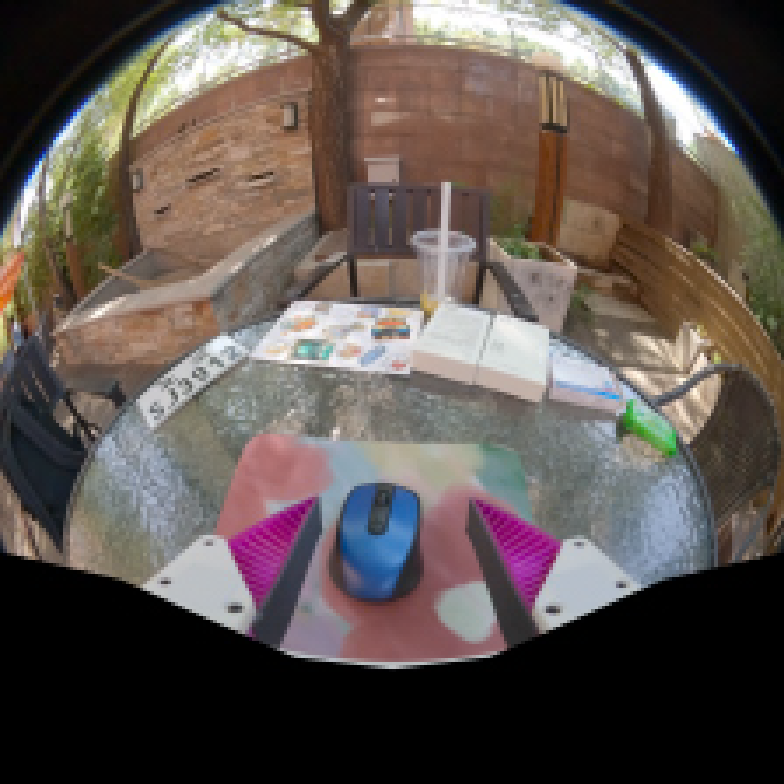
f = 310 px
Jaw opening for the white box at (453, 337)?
72mm.
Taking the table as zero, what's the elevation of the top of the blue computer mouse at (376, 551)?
35mm.
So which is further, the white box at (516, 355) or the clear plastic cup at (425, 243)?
The clear plastic cup.
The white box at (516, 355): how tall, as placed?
27mm.
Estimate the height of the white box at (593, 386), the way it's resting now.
17mm.
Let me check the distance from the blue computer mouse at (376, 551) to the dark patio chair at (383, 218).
1006mm.
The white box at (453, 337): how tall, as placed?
29mm.
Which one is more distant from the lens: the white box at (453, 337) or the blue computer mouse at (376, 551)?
The white box.
